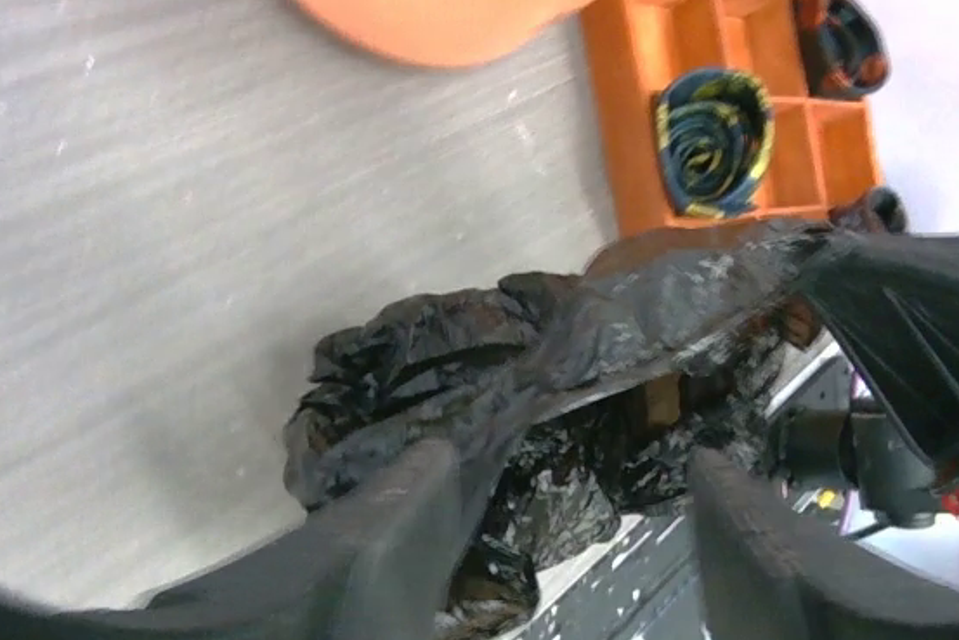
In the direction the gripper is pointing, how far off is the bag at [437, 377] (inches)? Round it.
2 inches.
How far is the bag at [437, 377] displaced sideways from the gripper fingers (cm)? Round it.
Left: 4 centimetres.
